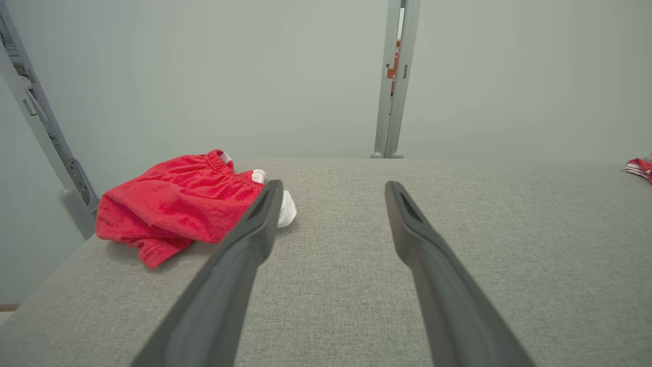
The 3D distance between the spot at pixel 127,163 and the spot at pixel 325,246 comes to 81.9 cm.
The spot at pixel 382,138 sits 76.8 cm from the camera.
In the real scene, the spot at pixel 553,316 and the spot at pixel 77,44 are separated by 103.2 cm, point to point.
